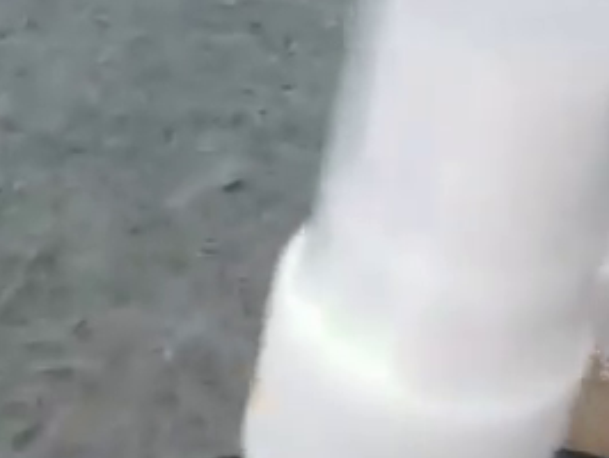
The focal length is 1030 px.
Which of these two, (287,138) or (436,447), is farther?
(287,138)

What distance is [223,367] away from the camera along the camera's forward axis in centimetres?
25.8

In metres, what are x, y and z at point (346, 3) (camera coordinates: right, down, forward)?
(0.014, -0.072, 0.333)

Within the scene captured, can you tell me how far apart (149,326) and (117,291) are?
14mm

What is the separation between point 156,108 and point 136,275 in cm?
5.8

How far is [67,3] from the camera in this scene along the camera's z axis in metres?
0.337

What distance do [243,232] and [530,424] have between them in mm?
199

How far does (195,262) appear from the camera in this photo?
10.90 inches

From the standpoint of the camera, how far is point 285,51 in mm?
321

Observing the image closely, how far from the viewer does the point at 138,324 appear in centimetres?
26.7

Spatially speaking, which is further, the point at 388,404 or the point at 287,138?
the point at 287,138

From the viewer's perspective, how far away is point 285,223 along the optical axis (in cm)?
28.3

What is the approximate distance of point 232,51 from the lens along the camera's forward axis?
1.055 feet

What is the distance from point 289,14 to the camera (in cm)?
33.0

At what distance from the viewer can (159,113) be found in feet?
1.010

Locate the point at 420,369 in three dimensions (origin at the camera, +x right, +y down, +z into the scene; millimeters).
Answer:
(9, 11, 83)

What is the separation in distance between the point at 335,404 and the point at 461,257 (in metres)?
0.019

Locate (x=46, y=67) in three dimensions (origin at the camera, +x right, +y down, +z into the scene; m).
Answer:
(-0.074, -0.047, 0.321)

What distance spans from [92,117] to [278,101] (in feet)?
0.171

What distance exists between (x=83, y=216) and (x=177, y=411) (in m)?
0.065
